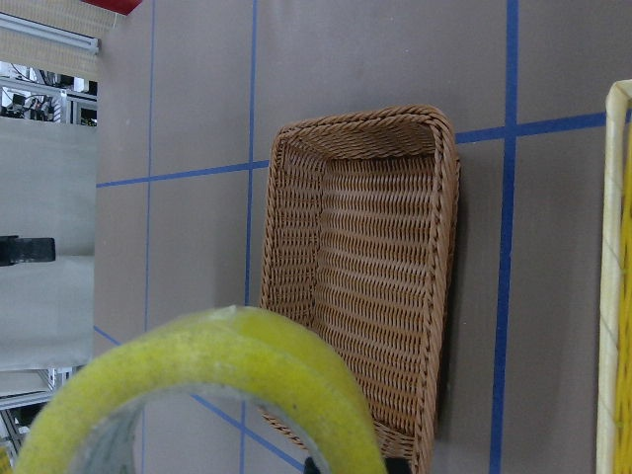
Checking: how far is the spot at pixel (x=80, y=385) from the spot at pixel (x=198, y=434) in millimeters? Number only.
753
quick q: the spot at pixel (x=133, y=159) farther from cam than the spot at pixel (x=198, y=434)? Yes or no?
Yes.
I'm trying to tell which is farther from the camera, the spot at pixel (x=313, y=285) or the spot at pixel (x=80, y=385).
spot at pixel (x=313, y=285)
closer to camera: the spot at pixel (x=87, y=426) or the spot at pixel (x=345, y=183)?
spot at pixel (x=87, y=426)
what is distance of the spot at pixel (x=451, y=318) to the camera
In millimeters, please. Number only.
417
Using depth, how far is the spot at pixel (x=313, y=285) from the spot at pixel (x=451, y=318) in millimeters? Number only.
185
